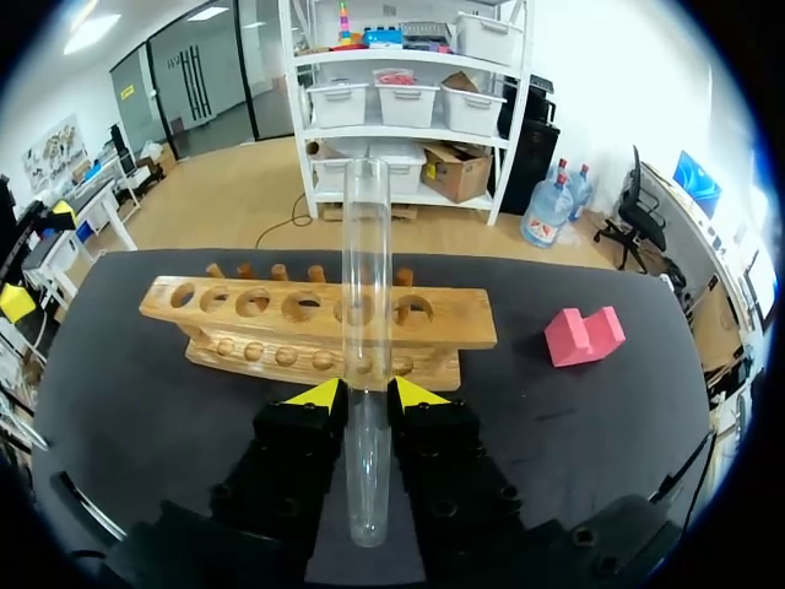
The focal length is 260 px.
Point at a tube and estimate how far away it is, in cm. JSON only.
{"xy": [366, 307], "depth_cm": 10.5}
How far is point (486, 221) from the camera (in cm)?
154.4
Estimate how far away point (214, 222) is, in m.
1.67
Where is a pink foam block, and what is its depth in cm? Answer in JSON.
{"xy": [579, 340], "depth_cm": 16.7}
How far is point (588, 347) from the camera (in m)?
0.16
